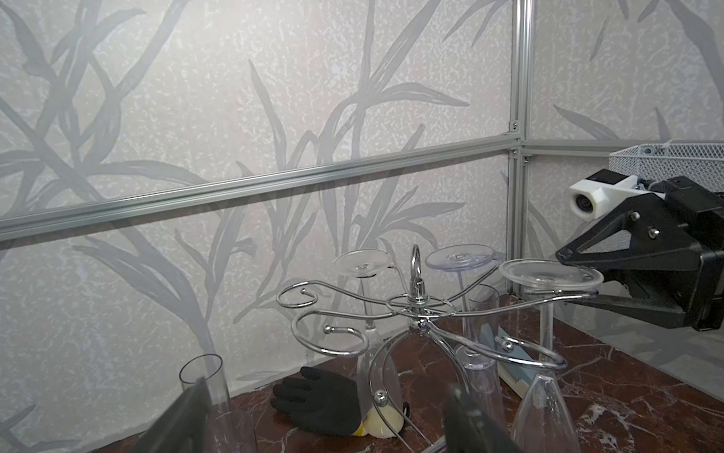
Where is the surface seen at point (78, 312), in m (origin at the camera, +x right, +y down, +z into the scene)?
(-0.489, 0.139, 0.529)

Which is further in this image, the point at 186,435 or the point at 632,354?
the point at 632,354

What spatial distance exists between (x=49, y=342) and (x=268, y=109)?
0.535 meters

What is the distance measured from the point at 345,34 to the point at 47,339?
2.438 ft

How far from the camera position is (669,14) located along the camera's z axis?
0.624 meters

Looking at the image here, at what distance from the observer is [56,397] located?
1.768 ft

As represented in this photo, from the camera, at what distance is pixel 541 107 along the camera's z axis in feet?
2.785

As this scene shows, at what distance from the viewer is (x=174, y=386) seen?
635mm

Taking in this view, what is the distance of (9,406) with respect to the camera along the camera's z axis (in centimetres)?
50.7

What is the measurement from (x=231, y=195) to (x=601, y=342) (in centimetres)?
79.4

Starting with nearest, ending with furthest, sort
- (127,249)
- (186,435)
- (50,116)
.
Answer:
1. (186,435)
2. (50,116)
3. (127,249)

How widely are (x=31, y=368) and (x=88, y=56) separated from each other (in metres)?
0.491

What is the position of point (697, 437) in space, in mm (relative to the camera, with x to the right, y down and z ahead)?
(480, 284, 555)

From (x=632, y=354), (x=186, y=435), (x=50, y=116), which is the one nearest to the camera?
(x=186, y=435)

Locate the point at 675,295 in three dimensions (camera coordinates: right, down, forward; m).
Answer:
(0.232, 0.047, 0.281)

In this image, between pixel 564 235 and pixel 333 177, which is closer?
pixel 333 177

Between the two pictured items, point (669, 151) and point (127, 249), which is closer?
point (127, 249)

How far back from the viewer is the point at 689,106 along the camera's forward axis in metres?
0.631

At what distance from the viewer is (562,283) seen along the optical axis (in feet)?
0.905

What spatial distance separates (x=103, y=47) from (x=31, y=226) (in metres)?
0.280

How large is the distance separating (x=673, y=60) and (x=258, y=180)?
751 millimetres

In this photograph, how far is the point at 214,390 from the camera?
355 mm

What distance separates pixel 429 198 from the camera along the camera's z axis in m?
0.837
